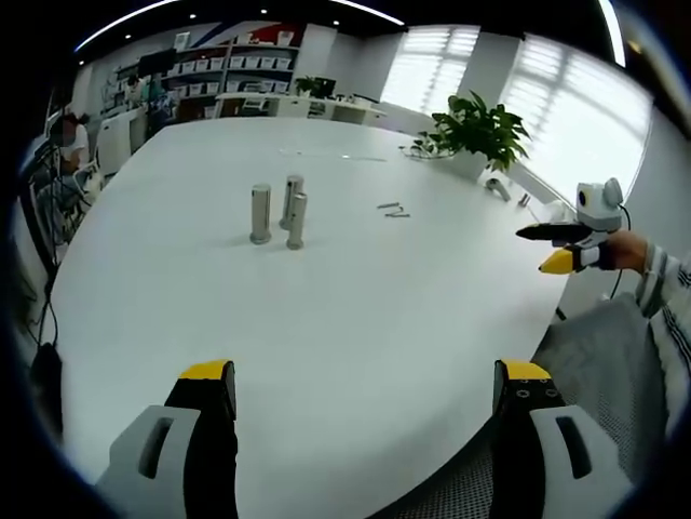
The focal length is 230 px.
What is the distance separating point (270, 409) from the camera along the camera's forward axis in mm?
125

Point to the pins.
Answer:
(288, 203)

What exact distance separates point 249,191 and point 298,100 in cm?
278.5

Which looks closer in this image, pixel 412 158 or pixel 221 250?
pixel 221 250

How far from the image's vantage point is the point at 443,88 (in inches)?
95.10

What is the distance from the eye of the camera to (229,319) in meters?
0.164

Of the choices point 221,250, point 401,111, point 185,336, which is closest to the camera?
point 185,336

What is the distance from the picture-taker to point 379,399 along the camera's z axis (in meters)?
0.152

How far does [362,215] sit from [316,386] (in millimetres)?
252

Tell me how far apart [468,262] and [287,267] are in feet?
0.860

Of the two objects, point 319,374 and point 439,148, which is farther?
point 439,148

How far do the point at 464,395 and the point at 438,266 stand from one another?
0.174m

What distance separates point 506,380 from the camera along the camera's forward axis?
8.0 centimetres

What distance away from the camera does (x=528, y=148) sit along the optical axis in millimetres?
1717

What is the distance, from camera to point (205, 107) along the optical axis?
3.010 m

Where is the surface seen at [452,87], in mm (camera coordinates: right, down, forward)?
(1284, -2466, 2281)

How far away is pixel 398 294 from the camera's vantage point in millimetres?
239

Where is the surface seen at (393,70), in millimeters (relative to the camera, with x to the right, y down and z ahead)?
(594, -3498, 3010)
